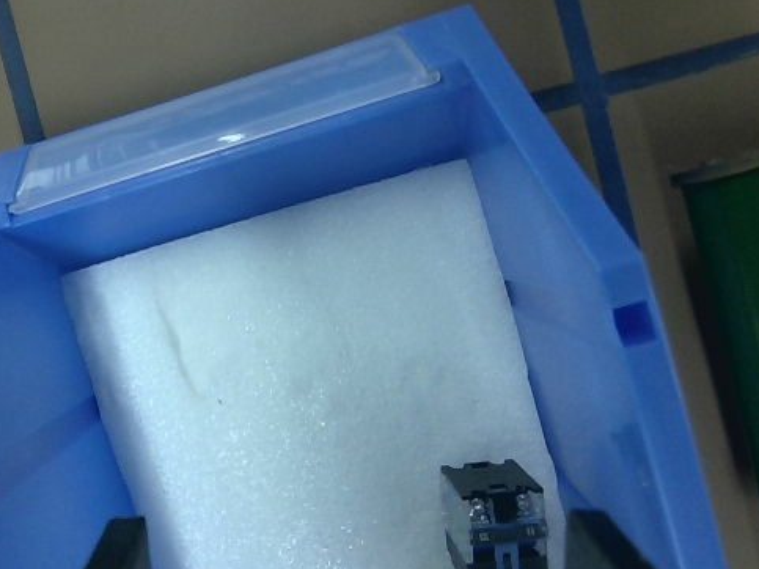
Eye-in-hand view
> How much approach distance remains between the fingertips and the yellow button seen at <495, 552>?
roughly 3.6 inches
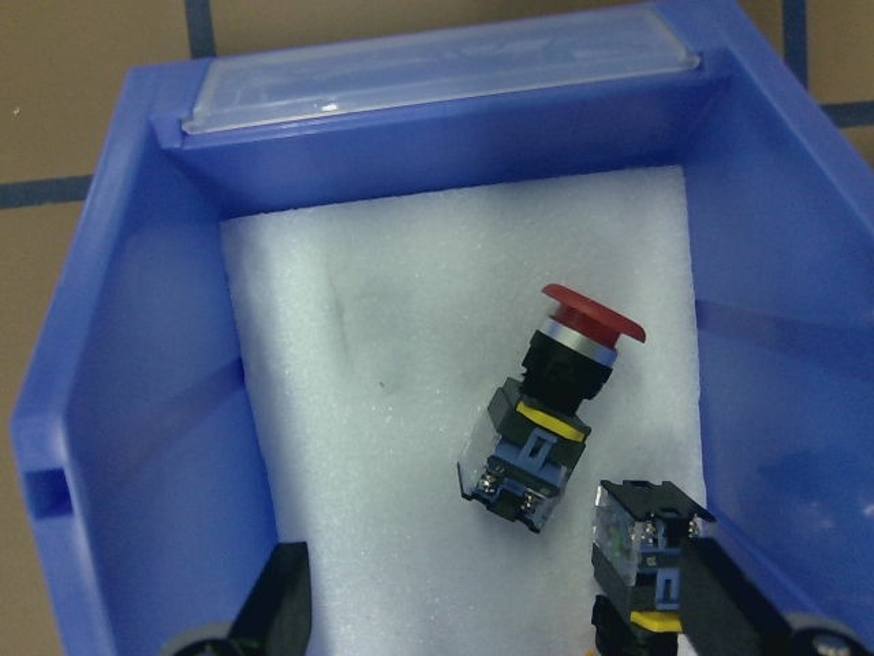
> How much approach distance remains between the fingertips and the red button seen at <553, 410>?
roughly 2.0 inches
